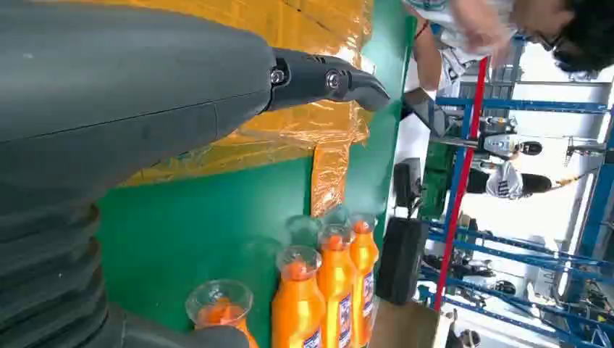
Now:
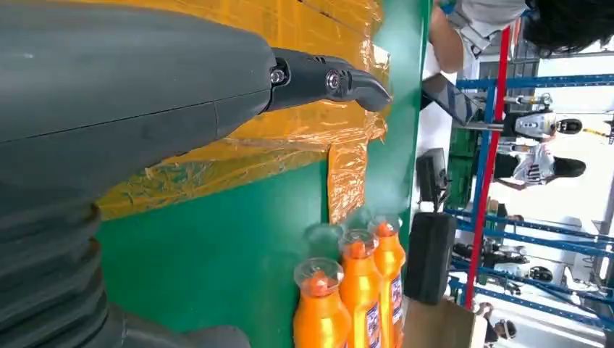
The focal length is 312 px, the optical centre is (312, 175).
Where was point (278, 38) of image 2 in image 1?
[278, 42]
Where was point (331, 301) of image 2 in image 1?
[308, 286]
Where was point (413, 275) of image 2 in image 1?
[385, 276]
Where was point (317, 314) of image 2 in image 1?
[295, 296]
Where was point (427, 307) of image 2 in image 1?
[396, 308]
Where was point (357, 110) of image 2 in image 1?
[343, 113]
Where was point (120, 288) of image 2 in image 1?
[126, 249]
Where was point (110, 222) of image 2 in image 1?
[124, 188]
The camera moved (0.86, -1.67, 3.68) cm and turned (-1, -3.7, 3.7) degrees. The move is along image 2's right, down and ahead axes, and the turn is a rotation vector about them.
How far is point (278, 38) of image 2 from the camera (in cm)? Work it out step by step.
Match in image 1: (278, 42)
Lens distortion: small
Corrected for the turn = (278, 42) rotated by (1, 3.7, -3.7) degrees = (289, 38)
Shift in x = 289 - 278 = 11 px
Pixels from centre = 289 - 312 = -23 px
Depth = (focal length * move right - pixels from centre * move ahead) / shift = (312 * 0.86 - (-23) * 3.68) / 11 = (268.32 - (-84.64)) / 11 = 352.96 / 11 = 32.1 cm
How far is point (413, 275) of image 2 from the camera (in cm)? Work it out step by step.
Match in image 1: (385, 276)
Lens distortion: small
Corrected for the turn = (385, 276) rotated by (1, 3.7, -3.7) degrees = (412, 266)
Shift in y = 266 - 275 = -9 px, too small to triangulate
Depth by eye: about 95.9 cm
